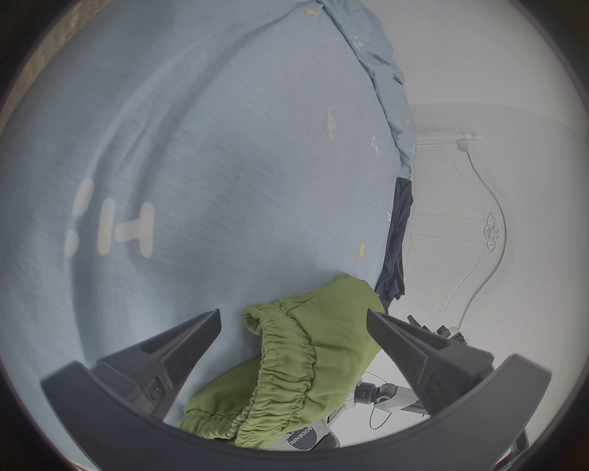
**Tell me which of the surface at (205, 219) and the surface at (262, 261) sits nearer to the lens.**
The surface at (205, 219), I think.

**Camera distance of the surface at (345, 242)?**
Approximately 23.3 cm.

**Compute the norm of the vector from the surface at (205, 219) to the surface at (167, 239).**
They're about 2.5 cm apart.

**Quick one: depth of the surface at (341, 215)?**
Roughly 21.4 cm from the viewpoint.

